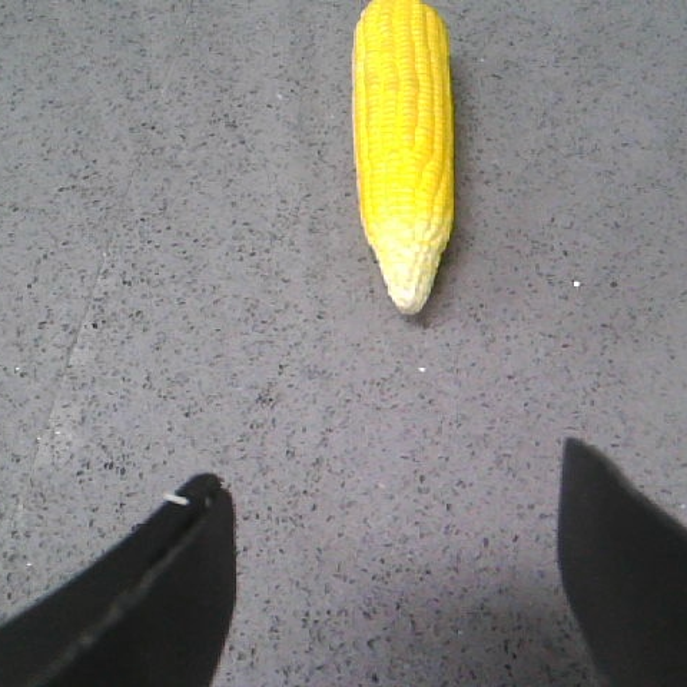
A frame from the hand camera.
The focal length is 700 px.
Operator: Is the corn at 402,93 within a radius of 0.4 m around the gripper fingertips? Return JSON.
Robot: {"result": true}
